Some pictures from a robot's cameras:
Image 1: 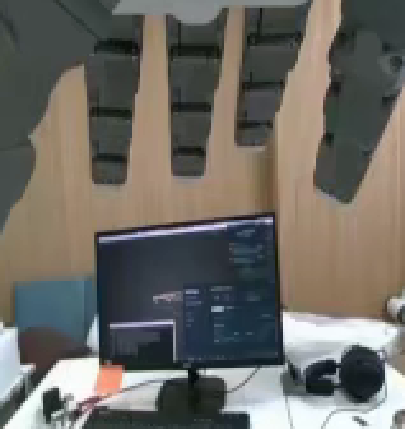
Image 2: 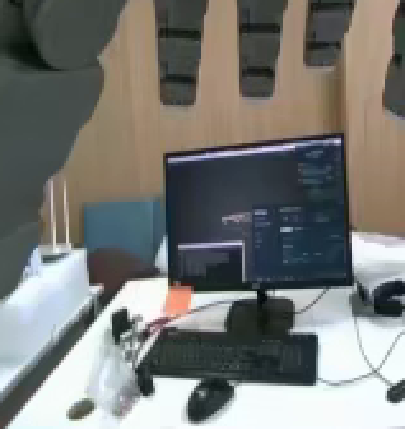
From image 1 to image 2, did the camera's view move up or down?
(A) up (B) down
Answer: B
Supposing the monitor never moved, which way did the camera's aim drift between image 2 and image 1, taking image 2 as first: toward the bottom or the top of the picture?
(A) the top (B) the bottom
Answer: A
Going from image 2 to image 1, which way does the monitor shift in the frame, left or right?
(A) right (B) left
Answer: B
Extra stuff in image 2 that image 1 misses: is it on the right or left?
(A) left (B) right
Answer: A
